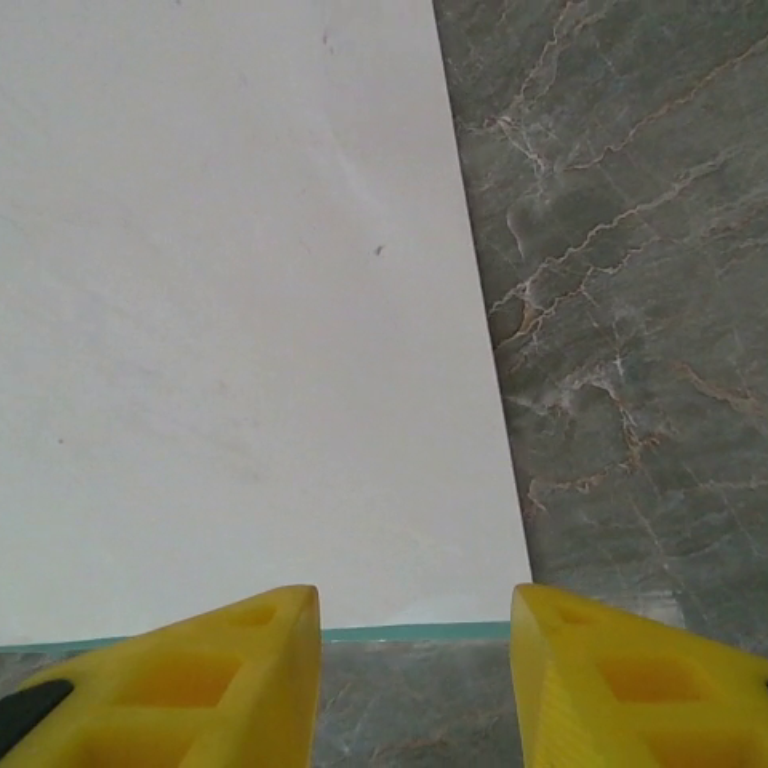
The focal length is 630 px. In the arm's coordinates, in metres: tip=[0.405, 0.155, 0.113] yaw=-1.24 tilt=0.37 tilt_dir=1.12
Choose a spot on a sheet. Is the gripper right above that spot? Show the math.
Sheet: pixel (189, 303)
Going straight down, the gripper lands at: (501, 438)
Gap right in the image ~ -0.097 m
Gap up in the image ~ 0.038 m
Image right, in the arm's axes = (cos(yaw), sin(yaw)) = (cos(-1.24), sin(-1.24)) = (0.325, -0.946)
Image up, in the arm's axes = (-sin(yaw), cos(yaw)) = (0.946, 0.325)
Move = gap right * image right + gap up * image up = -0.097 * (0.325, -0.946) + 0.038 * (0.946, 0.325) = (0.004, 0.104) m
Goal = tip + move = (0.405, 0.155) + (0.004, 0.104) = (0.409, 0.259) m
Distance to move = sqrt(0.004**2 + 0.104**2) = 0.104 m
Lined up (within 0.02 m)? 0.104 >= 0.02, so no
